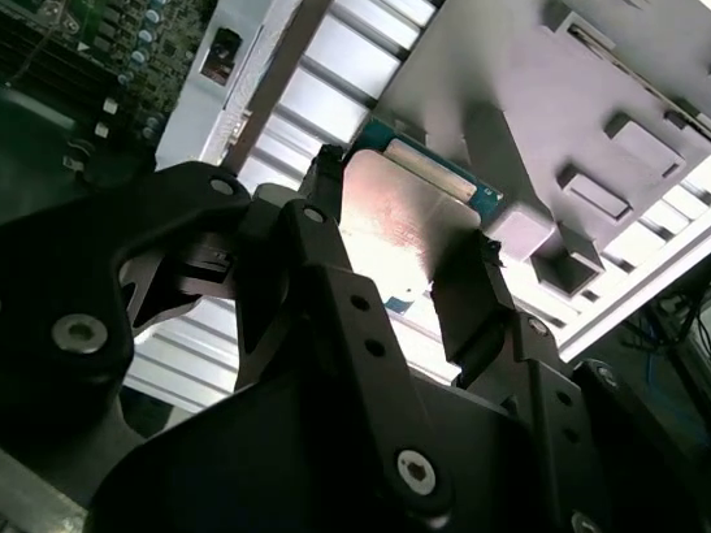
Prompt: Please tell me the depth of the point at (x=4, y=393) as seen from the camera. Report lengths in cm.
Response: 6 cm or so.

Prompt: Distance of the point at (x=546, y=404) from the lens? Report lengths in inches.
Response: Looks like 3 in.

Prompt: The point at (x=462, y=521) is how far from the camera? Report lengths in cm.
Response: Somewhere near 7 cm.

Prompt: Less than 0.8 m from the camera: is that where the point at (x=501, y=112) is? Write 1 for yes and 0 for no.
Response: 1

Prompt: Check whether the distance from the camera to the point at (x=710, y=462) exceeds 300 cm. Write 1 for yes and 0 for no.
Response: 0

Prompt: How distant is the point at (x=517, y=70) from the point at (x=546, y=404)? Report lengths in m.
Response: The distance is about 0.30 m.

